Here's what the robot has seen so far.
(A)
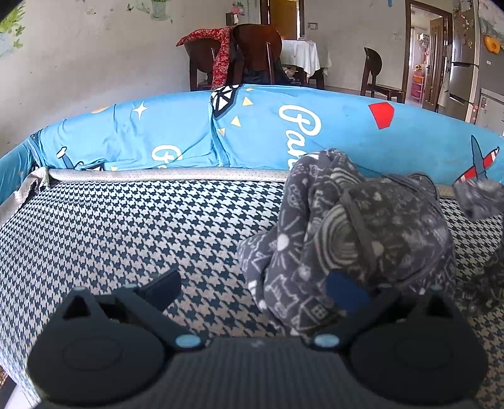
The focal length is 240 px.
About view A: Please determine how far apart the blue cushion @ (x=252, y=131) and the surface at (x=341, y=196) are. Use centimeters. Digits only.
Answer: 29.8
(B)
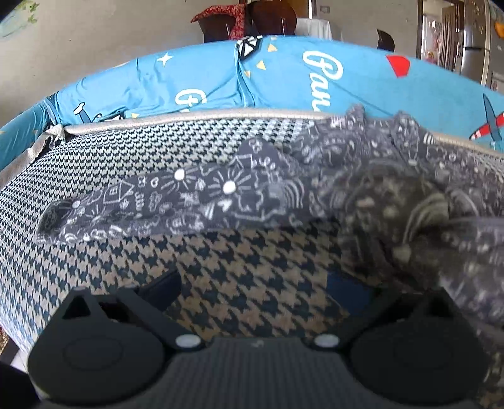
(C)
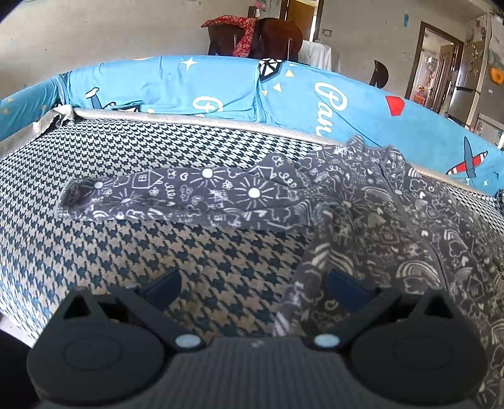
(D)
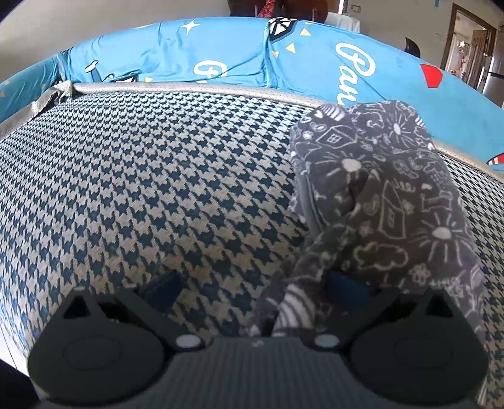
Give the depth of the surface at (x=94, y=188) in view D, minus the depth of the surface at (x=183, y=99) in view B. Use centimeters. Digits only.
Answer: -24.5
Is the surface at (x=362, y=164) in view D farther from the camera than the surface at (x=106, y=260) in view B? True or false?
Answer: False
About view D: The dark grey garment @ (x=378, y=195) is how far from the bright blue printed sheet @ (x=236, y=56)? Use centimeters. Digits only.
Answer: 41.0
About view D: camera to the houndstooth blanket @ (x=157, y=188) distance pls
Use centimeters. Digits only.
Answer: 23.0
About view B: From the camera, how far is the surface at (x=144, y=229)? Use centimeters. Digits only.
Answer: 23.3
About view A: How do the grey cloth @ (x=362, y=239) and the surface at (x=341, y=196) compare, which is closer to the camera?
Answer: grey cloth @ (x=362, y=239)
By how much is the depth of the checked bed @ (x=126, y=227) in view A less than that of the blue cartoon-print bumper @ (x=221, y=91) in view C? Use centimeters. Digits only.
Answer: 12.8
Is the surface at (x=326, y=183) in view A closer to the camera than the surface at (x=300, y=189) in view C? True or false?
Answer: True
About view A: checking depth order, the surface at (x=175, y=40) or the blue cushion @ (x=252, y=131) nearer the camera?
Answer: blue cushion @ (x=252, y=131)
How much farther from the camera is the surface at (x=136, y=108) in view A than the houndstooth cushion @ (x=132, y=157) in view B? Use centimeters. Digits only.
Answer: 9.2
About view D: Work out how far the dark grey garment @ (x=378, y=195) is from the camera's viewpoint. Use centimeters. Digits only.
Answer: 16.0
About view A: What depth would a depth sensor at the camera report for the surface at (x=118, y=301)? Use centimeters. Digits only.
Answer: 7.4
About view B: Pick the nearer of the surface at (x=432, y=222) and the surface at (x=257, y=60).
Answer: surface at (x=432, y=222)
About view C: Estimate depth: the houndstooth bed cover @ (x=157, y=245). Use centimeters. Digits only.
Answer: 24.1
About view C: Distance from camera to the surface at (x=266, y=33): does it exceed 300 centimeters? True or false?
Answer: False
